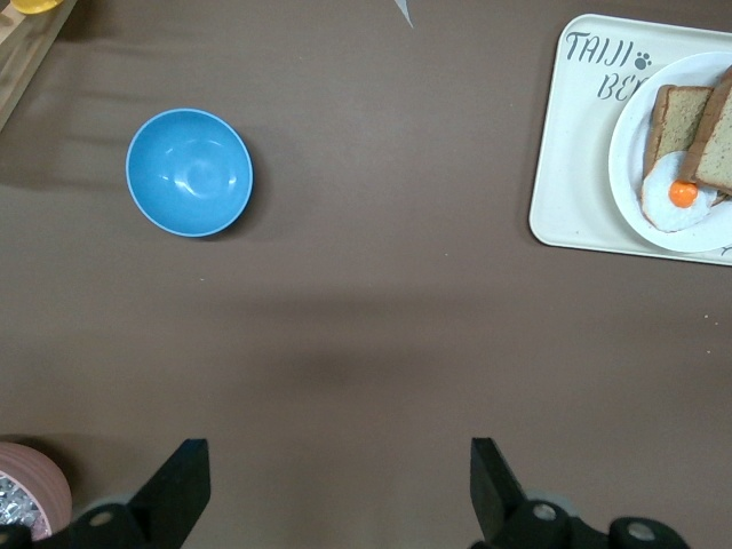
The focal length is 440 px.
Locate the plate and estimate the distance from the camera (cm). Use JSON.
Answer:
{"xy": [628, 149], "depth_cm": 53.3}

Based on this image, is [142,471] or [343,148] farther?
[142,471]

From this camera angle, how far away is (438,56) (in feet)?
1.681

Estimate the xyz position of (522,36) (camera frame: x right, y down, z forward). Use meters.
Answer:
(0.178, -0.284, 0.513)

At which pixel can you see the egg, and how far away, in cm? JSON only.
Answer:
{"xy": [675, 196], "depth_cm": 51.3}

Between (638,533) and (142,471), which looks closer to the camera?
(638,533)

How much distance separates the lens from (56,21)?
0.479 meters

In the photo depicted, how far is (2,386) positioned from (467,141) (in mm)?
654

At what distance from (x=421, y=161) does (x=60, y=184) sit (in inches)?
16.92

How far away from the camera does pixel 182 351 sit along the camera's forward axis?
55.6 cm

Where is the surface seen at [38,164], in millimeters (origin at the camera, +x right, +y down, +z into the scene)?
(-389, -136, 516)

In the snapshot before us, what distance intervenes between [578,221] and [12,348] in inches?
28.46

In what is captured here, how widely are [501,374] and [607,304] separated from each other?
0.162m

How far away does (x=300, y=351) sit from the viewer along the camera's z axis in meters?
0.560

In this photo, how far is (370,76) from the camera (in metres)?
0.513

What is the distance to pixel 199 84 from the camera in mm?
508

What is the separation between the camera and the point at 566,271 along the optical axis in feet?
1.825

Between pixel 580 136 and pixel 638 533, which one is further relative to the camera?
pixel 580 136

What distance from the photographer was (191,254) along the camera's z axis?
538mm
